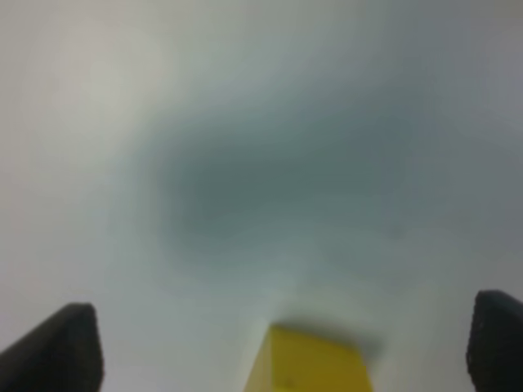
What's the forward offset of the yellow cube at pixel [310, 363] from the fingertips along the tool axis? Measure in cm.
It's 5.7 cm.
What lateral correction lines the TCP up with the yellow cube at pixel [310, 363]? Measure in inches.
Should be 0.7 in to the right.
